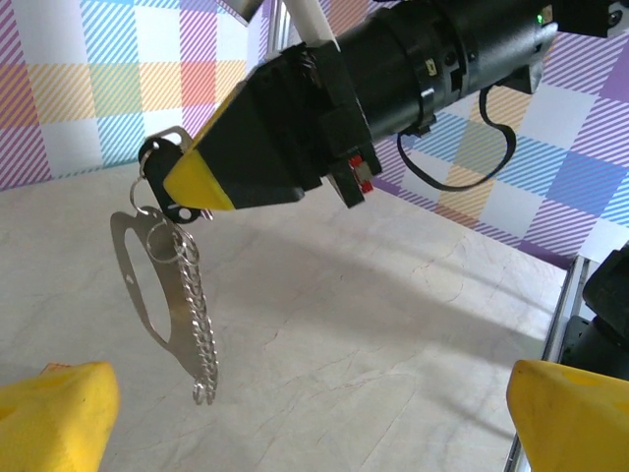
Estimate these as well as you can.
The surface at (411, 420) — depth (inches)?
13.7
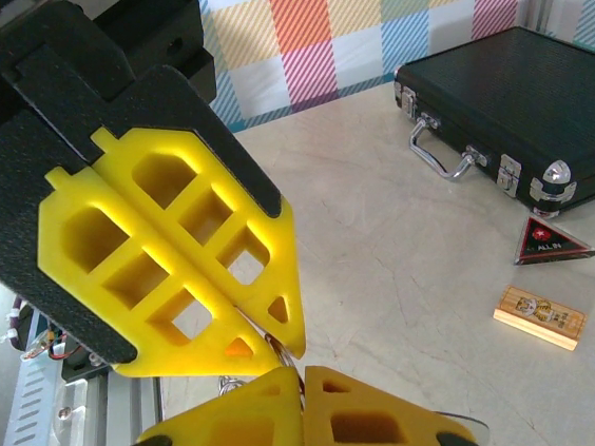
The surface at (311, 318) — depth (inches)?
14.8
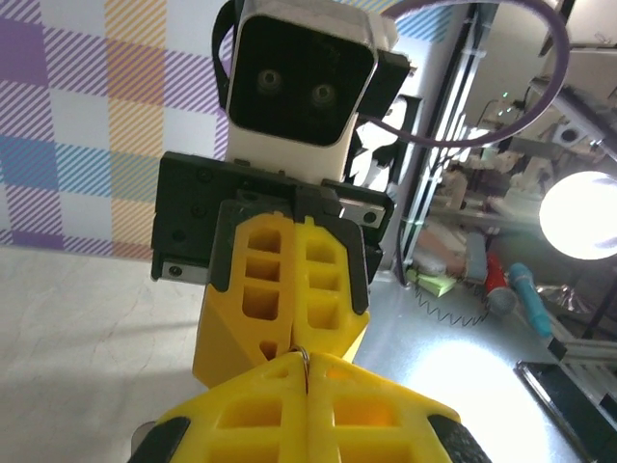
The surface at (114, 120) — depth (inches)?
24.5
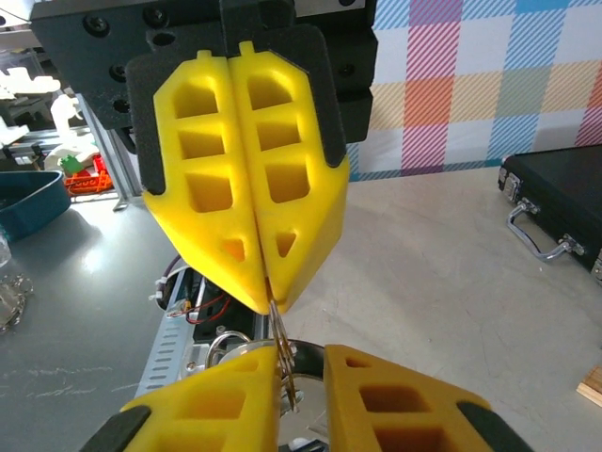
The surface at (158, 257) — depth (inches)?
22.5
